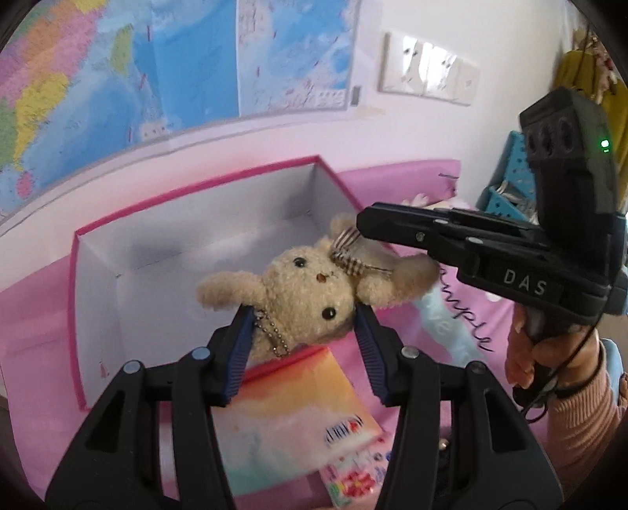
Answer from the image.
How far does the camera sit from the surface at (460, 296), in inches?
10.4 in.
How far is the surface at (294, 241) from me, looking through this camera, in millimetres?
293 mm.
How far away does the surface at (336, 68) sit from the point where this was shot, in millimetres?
210 mm.
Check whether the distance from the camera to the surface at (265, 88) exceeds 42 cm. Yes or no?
No.
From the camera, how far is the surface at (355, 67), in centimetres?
21.5 cm.
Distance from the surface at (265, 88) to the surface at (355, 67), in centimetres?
10.9 cm.
